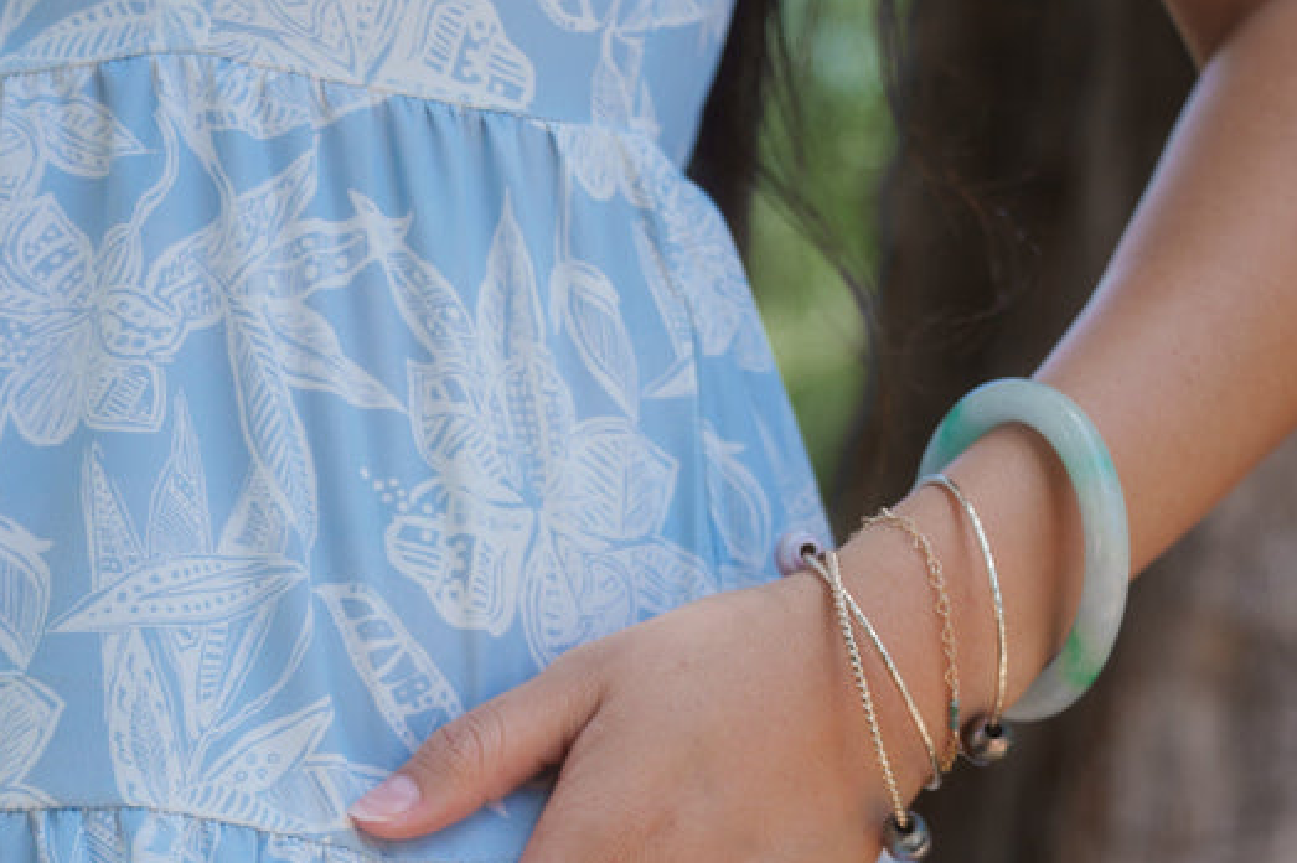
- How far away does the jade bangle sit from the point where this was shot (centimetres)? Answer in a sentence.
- The jade bangle has a depth from the camera of 70.0 cm.
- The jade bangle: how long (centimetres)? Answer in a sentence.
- End to end, the jade bangle spans about 7.0 cm.
